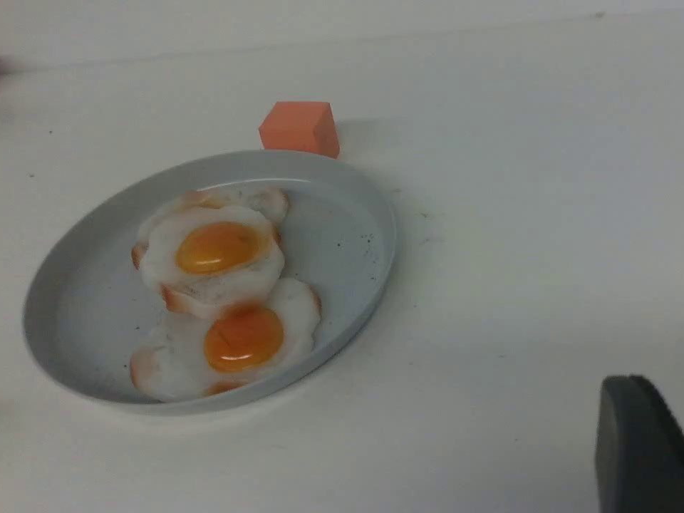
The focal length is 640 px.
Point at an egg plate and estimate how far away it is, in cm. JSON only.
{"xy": [339, 235], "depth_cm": 35.6}
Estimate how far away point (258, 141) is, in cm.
43.7
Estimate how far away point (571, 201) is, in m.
0.361
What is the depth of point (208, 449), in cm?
27.0
